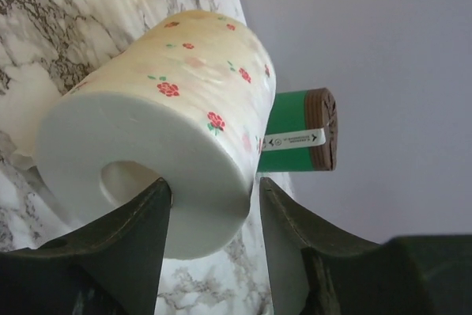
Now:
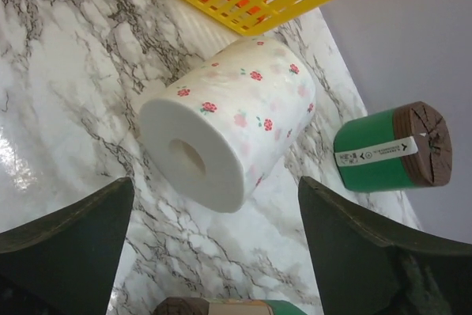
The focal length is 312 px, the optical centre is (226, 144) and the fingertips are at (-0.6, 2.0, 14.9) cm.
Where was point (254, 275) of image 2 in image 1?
[177, 298]
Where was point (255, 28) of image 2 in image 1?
out of view
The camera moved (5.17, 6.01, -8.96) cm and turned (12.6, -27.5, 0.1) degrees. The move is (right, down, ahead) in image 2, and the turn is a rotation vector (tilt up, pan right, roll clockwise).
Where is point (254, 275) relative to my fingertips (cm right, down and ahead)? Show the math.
Same point in image 1: (177, 298)
Lens distortion: small
Without the rotation = (177, 298) rotated by (-12.6, 27.5, -0.1) degrees = (336, 406)
Parallax in y = 406 - 275 = 131 px
Pixels from centre = 406 - 144 = 262 px
Depth = (focal length * move down - pixels from centre * move ahead) / parallax = (312 * 6.01 - 262 * (-8.96)) / 131 = (1875.12 - (-2347.52)) / 131 = 4222.64 / 131 = 32.2 cm
Right of the camera = (x - centre x) * depth / focal length = (254 - 226) * 32.2 / 312 = 2.9 cm
Down from the camera = (y - centre y) * depth / focal length = (275 - 144) * 32.2 / 312 = 13.5 cm
From the fingertips = (right, down, depth) - fingertips = (2.9, 13.5, 32.2) - (-0.6, 2.0, 14.9) = (3.5, 11.5, 17.3) cm
Between the fingers? no
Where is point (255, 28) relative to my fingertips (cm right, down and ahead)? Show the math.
Same point in image 1: out of view, so can't triangulate
Estimated depth ≈ 34.8 cm
Right of the camera ≈ 3.3 cm
Down from the camera ≈ -13.1 cm
From the fingertips = (right, down, depth) - fingertips = (3.3, -13.1, 34.8) - (-0.6, 2.0, 14.9) = (3.9, -15.1, 19.9) cm
Between the fingers? no
